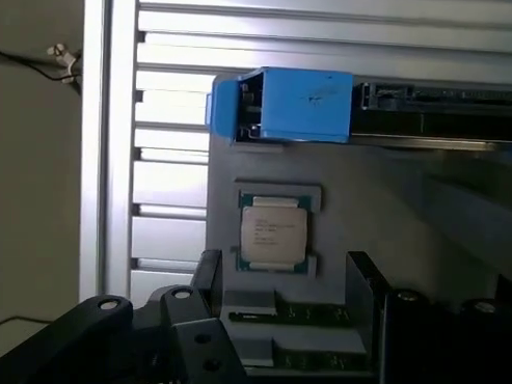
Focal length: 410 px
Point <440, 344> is 18.8 centimeters above the table.
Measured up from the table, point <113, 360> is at 18.9 centimeters.
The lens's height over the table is 27.6 centimeters.
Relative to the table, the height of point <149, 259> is 0.0 centimeters.
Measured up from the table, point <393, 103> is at 15.3 centimeters.
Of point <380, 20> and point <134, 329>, point <134, 329> is higher.
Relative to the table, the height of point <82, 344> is 19.7 centimeters.
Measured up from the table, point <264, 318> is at 3.2 centimeters.
